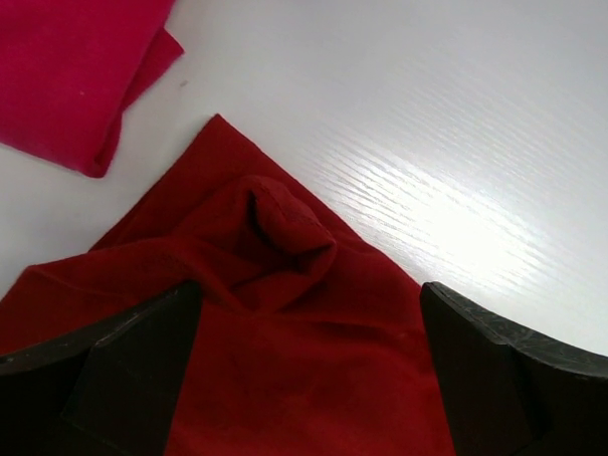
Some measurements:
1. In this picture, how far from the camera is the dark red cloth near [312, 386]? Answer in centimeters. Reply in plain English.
I'd estimate 18.3 cm.
